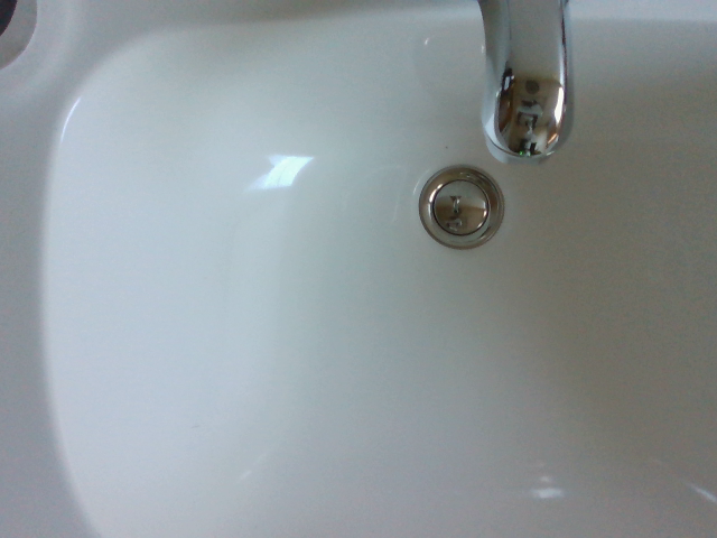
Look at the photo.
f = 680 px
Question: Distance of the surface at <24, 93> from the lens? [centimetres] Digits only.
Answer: 30

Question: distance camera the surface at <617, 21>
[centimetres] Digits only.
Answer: 31

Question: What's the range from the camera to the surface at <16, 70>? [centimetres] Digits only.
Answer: 30

